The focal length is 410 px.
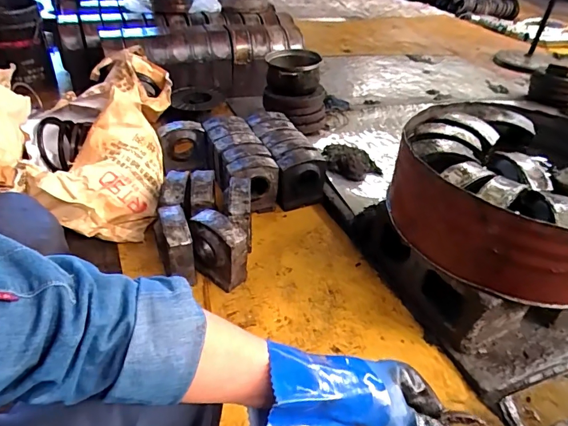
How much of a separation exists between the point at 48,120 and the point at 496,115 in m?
1.46

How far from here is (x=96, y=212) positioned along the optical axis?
1.19m

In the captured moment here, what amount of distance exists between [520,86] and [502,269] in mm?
1910

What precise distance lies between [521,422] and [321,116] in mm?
1347

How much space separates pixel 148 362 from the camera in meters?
0.33

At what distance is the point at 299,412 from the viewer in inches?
14.01

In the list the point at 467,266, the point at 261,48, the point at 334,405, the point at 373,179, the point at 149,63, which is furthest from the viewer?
the point at 261,48

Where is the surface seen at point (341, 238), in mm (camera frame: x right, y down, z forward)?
(180, 81, 1285)

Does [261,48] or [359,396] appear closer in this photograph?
[359,396]

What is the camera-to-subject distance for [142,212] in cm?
127.4

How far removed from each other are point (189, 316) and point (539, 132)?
1089 millimetres

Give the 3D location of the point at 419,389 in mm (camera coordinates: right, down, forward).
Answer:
(138, 179, 418)

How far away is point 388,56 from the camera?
107.15 inches

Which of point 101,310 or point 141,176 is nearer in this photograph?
point 101,310

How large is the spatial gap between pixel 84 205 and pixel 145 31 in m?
1.86

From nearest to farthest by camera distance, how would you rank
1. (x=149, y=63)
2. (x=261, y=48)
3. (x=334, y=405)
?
(x=334, y=405), (x=149, y=63), (x=261, y=48)

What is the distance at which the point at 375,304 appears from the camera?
108.4 cm

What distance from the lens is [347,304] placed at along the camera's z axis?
3.542 ft

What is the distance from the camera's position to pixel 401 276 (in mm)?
1080

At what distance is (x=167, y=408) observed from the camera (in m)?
0.38

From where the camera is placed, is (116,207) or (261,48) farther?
(261,48)

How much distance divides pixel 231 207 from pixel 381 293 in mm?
476

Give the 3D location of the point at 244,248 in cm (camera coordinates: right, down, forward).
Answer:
(-10.4, 9.4, 107.3)
